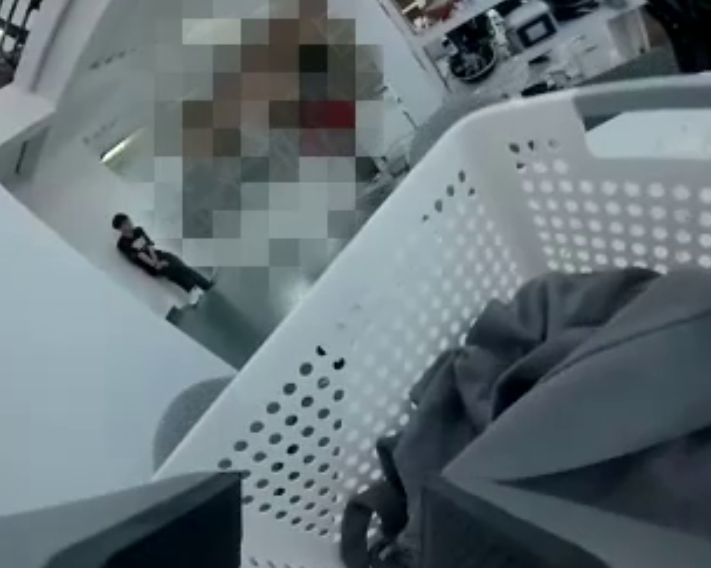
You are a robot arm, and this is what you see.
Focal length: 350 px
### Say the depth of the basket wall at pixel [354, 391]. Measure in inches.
Looks like 9.5 in.

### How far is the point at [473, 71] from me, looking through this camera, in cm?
I'd say 203.4 cm.

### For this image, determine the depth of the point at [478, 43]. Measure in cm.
Approximately 208.6 cm.

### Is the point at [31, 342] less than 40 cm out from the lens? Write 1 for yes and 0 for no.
0

